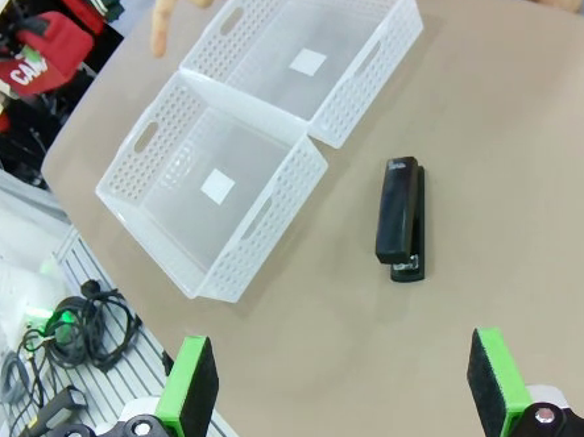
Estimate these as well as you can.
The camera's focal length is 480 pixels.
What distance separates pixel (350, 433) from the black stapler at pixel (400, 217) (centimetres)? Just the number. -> 20.7
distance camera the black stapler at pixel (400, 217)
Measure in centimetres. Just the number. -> 41.5
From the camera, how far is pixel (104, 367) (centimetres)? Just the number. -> 81.7
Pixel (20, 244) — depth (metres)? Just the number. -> 1.833
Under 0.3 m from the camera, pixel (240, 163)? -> no
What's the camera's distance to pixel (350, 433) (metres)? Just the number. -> 0.415
